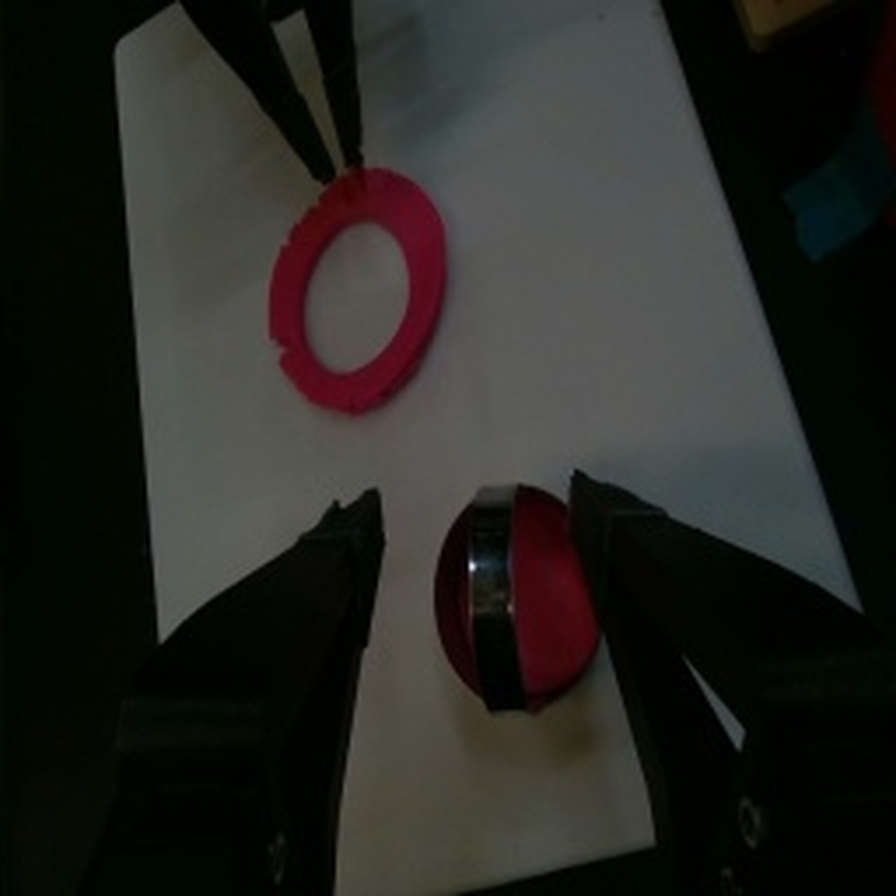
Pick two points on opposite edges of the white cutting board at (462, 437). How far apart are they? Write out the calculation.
Real size ~ 27.8 cm
Endpoints: (149, 463), (791, 410)
Size in pixels = sqrt((791 - 149)**2 + (463 - 410)**2) = 644 px
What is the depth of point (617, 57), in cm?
22.9
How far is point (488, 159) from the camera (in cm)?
24.0
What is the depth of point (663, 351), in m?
0.206
